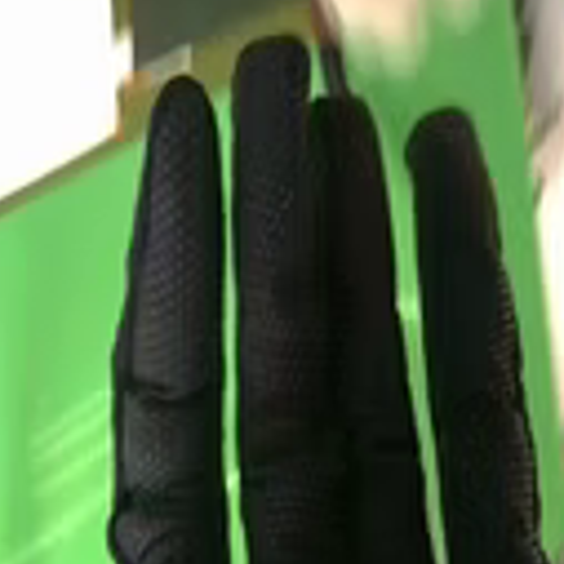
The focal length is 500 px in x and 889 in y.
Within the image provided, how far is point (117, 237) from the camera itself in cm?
115.3

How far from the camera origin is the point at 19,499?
113.0 centimetres

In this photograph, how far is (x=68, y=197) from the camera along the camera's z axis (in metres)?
1.130

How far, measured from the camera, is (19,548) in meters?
1.130

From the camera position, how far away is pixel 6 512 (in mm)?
1125

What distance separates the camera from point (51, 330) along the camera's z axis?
1134 millimetres

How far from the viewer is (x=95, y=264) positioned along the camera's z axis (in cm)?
114.6
